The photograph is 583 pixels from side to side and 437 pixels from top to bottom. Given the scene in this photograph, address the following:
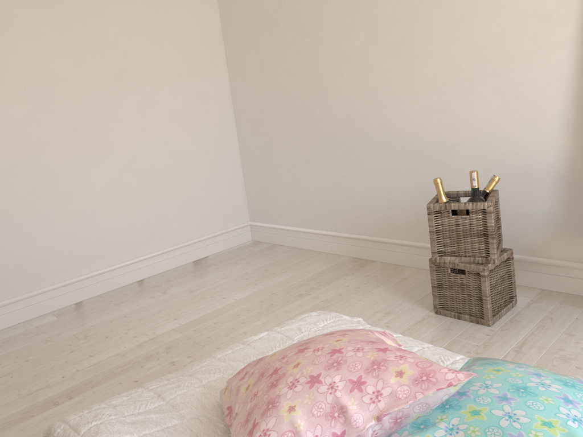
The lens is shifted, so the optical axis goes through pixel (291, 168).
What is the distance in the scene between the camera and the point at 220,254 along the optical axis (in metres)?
3.84

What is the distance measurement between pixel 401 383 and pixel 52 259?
2.92 metres

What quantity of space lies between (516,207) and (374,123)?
0.94 m

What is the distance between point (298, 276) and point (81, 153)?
5.20 feet

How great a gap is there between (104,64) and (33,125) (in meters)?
0.61

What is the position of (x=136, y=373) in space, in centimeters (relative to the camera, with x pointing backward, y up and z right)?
(-216, -89, -67)

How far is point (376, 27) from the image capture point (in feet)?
9.53

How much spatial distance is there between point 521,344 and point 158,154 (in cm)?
257

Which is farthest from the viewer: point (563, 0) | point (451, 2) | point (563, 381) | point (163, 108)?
point (163, 108)

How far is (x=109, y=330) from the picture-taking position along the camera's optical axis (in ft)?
8.77

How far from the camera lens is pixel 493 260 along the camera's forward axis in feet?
7.04

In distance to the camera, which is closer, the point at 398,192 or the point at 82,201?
the point at 398,192

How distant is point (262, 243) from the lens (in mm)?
3991

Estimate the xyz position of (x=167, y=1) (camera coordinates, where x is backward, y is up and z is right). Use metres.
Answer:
(-3.63, 1.20, -0.90)

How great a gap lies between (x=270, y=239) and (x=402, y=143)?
1.50 m

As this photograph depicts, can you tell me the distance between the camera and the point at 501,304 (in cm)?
225

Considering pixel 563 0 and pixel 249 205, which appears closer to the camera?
pixel 563 0

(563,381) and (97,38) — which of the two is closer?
(563,381)

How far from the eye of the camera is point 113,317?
2.84 metres

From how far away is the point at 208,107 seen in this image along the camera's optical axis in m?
3.87

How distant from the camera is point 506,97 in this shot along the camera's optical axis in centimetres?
243

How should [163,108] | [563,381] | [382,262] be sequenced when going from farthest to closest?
1. [163,108]
2. [382,262]
3. [563,381]

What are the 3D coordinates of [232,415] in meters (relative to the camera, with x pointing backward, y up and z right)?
(-0.86, -0.42, -0.10)
